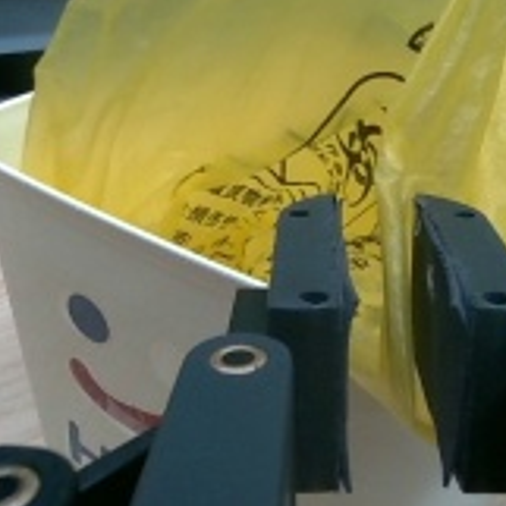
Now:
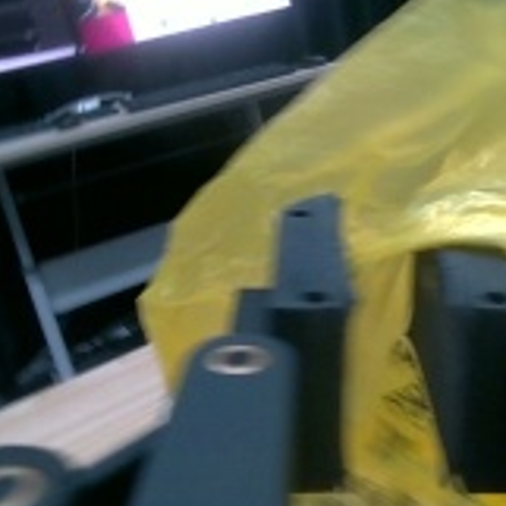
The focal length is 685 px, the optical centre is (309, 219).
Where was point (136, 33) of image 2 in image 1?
out of view
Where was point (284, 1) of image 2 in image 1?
out of view
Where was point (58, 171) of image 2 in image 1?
out of view
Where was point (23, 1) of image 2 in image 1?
out of view
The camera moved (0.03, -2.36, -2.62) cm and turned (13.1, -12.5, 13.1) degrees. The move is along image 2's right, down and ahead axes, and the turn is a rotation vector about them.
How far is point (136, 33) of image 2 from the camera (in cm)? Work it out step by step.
Same point in image 1: out of view, so can't triangulate
Depth ≈ 185.9 cm
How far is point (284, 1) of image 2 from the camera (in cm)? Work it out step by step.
Same point in image 1: out of view, so can't triangulate
Depth ≈ 205.1 cm
